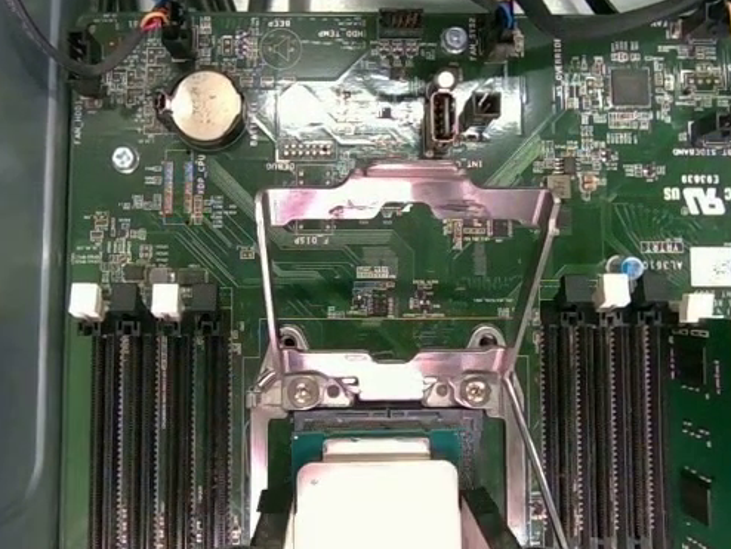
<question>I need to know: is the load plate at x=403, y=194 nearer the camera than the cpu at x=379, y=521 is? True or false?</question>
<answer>true</answer>
